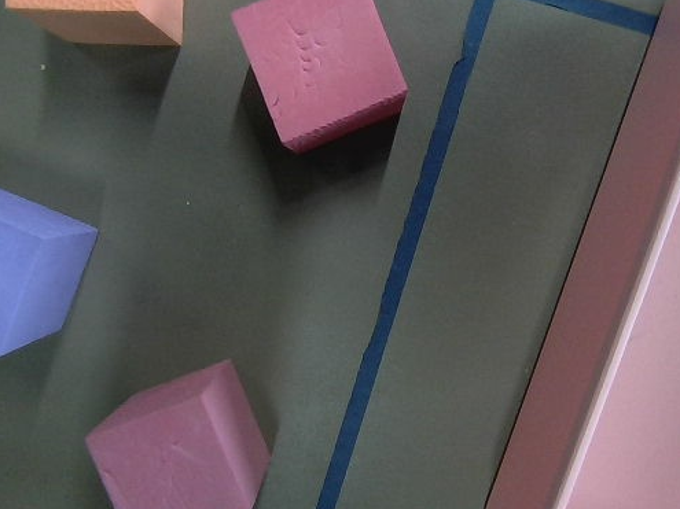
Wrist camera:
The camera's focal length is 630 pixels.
Please compare pixel <286, 438> and pixel <319, 84> and say which is nearer to the camera. Answer in a sentence.
=> Checking pixel <286, 438> against pixel <319, 84>, the one with less depth is pixel <319, 84>.
Need depth of pixel <633, 191> from the camera. Answer in a sentence.
=> Seen from the camera, pixel <633, 191> lies at a depth of 270mm.
Estimate the distance from the camera to pixel <232, 144>. Tell me briefly.
=> From the lens, pixel <232, 144> is about 337mm away.
